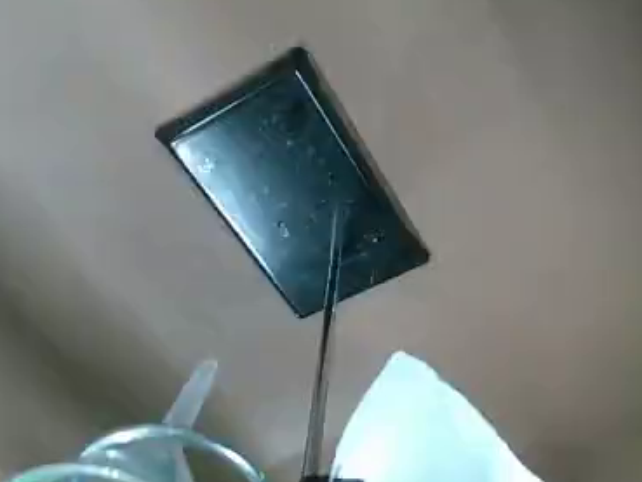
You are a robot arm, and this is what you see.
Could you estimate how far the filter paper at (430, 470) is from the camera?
Somewhere near 6.5 inches.
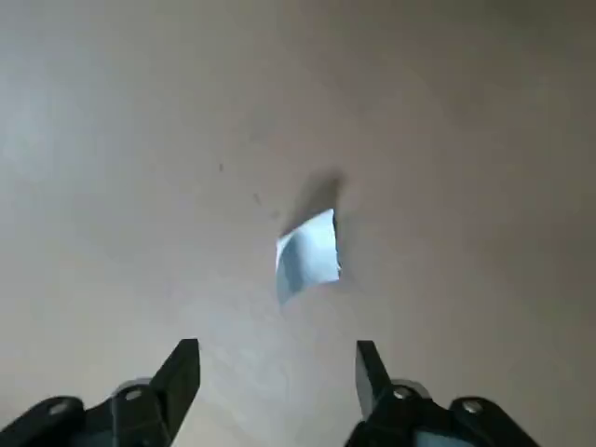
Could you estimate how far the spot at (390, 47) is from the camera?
Somewhere near 9.7 inches.
